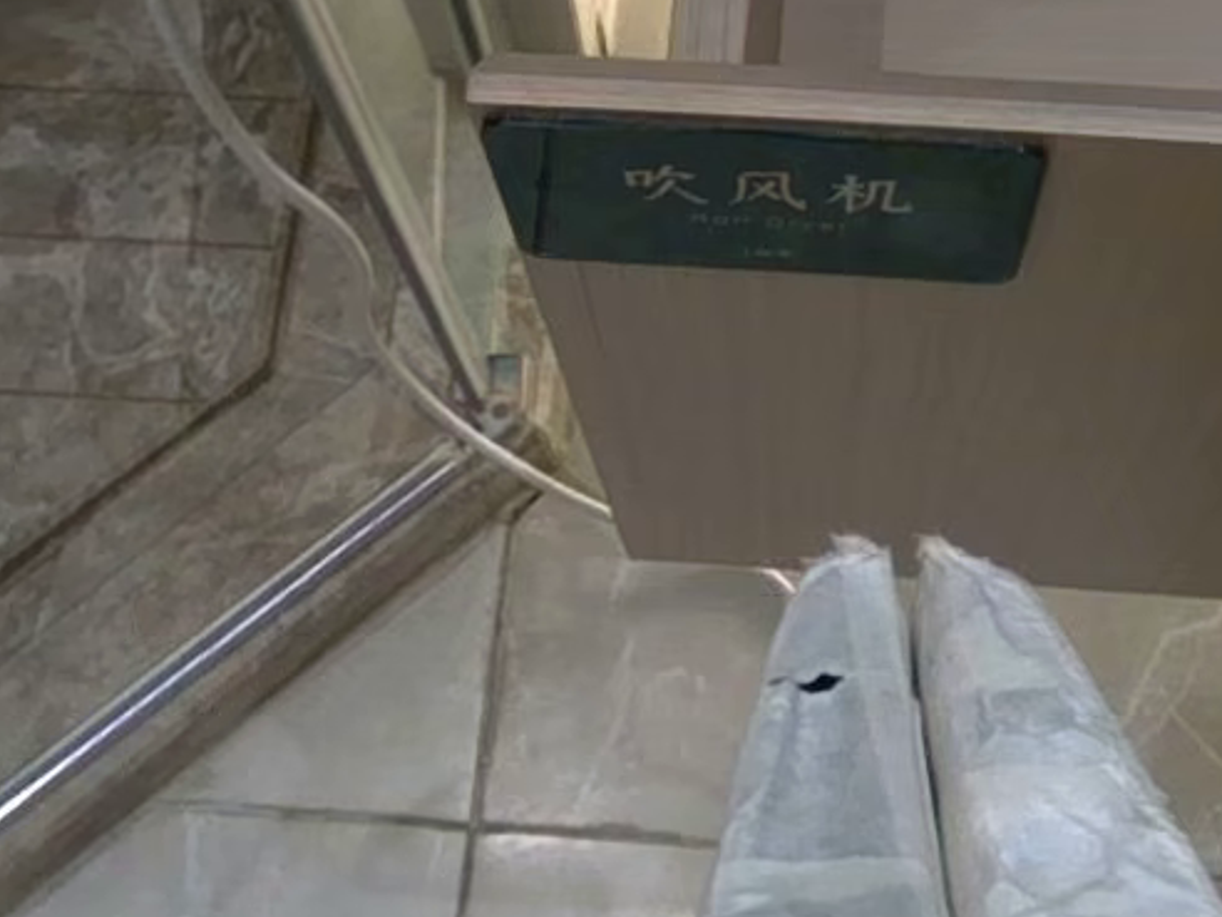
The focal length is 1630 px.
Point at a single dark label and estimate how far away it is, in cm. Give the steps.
Pixel: (768, 202)
Opposite edges: (497, 184), (1038, 213)
Span in pixels = √((1038 - 497)² + (213 - 184)²) = 542 px
True span ≈ 9.6 cm
Distance from the camera = focal length · true span / span in pixels = 1630 · 9.6 / 542 = 28.9 cm
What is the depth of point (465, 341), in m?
0.663
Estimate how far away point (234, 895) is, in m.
0.690
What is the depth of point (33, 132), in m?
0.766
